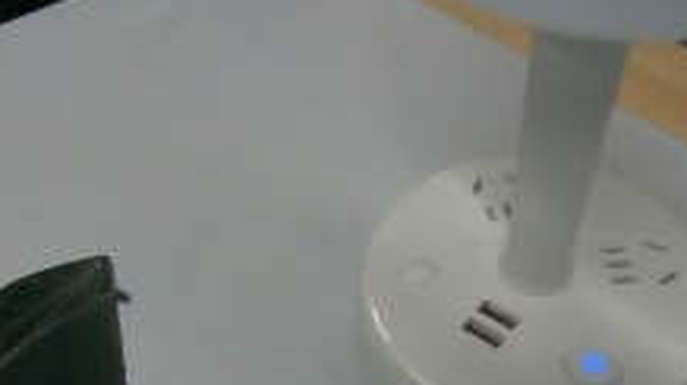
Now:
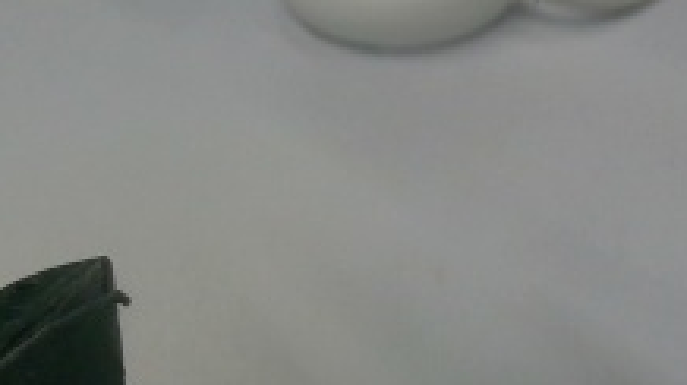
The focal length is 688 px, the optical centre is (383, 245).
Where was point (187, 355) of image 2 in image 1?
out of view
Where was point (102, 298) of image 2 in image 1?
on the gripper
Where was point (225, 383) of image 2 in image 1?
out of view
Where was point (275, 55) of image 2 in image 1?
out of view
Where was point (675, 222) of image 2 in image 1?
out of view
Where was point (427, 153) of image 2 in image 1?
out of view
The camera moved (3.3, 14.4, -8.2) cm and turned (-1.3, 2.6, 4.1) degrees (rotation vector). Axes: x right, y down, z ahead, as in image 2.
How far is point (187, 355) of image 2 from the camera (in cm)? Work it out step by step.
In image 1: out of view, so can't triangulate
Depth ≈ 20.6 cm
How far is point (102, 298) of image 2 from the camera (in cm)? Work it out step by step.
In image 1: it moves with the camera, so can't triangulate
Depth ≈ 8.1 cm
